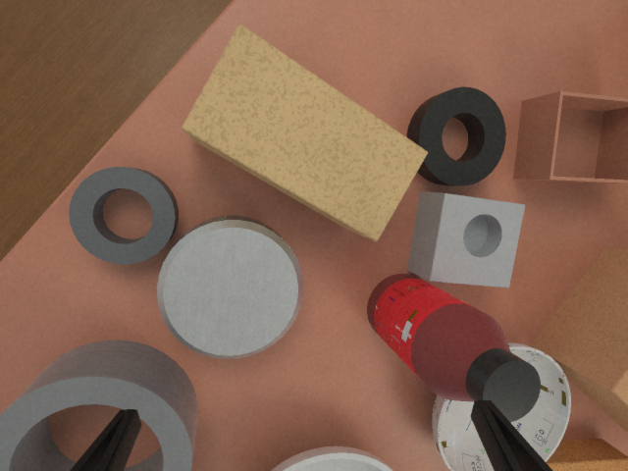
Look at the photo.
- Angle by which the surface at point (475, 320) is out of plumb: 28 degrees
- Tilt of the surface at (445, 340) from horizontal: 62 degrees
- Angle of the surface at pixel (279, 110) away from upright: 90 degrees
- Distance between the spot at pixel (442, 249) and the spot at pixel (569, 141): 14.6 centimeters
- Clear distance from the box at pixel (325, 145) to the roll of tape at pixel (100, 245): 3.1 centimeters
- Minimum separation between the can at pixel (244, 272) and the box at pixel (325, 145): 2.4 centimeters
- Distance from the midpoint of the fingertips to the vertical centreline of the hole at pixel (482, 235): 14.9 centimeters
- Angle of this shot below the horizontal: 75 degrees
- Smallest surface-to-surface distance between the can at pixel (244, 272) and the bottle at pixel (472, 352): 5.6 centimeters
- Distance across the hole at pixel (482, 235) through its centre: 2.9 centimeters
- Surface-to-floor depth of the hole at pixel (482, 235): 1.5 centimeters
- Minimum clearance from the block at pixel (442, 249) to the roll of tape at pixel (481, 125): 0.6 centimeters
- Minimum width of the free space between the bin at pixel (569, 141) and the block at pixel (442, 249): 2.3 centimeters
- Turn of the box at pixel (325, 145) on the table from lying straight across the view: 30 degrees
